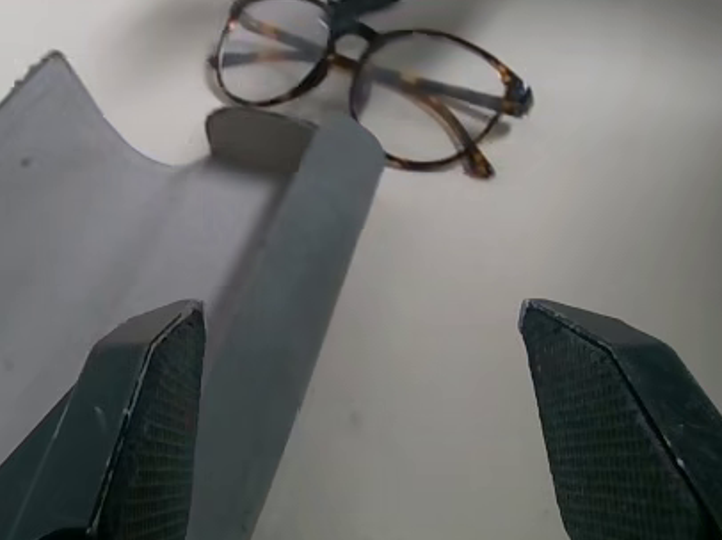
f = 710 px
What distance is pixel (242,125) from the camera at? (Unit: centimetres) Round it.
21 centimetres
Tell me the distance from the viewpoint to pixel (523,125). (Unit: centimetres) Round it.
24 centimetres
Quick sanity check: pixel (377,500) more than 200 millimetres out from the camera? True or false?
false
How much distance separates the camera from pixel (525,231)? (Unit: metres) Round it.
0.21 metres
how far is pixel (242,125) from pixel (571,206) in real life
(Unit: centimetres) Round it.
10 centimetres
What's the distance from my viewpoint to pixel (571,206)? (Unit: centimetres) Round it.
22 centimetres
